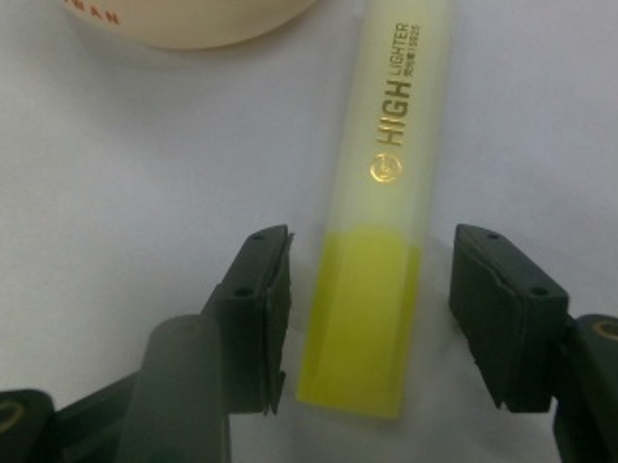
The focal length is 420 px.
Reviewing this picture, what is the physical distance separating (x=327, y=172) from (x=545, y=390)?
0.246 feet

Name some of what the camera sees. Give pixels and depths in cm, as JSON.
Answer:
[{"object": "highlighter", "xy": [379, 240], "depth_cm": 8.4}]

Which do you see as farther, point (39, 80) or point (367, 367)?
point (39, 80)

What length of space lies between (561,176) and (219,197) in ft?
0.314

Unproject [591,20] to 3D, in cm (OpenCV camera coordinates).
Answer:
(8.8, -6.6, 12.5)

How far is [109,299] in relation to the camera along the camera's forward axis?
0.371 ft

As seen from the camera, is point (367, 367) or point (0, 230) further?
point (0, 230)

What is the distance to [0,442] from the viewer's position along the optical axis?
5.1 centimetres

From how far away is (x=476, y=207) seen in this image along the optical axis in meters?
0.113

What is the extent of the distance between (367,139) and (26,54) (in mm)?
111

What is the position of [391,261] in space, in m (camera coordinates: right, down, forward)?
(0.016, 0.006, 0.082)

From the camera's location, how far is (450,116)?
12.0cm

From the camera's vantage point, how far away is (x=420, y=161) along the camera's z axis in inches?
3.98

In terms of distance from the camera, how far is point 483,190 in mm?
114

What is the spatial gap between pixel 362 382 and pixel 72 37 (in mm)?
134

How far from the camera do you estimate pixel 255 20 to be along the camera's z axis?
115 mm

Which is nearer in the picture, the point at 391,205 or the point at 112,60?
the point at 391,205

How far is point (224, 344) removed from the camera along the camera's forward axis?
0.225 feet
